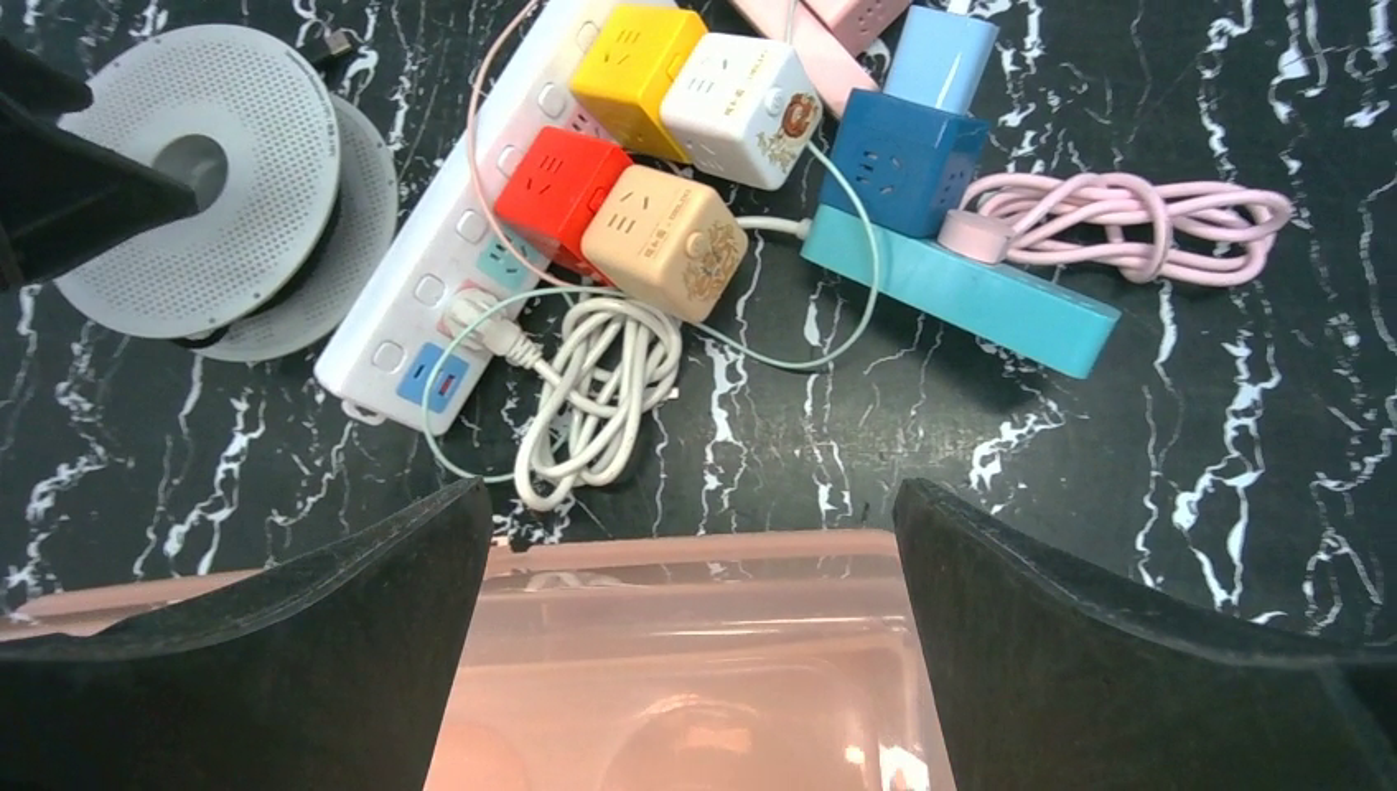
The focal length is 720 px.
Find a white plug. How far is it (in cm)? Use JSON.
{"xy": [740, 111], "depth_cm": 34.6}
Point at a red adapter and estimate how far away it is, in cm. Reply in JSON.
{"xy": [574, 163], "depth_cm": 37.1}
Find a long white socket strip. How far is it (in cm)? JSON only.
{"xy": [448, 256], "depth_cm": 38.6}
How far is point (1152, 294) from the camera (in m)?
0.404
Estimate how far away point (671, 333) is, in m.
0.405
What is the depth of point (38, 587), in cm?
46.4
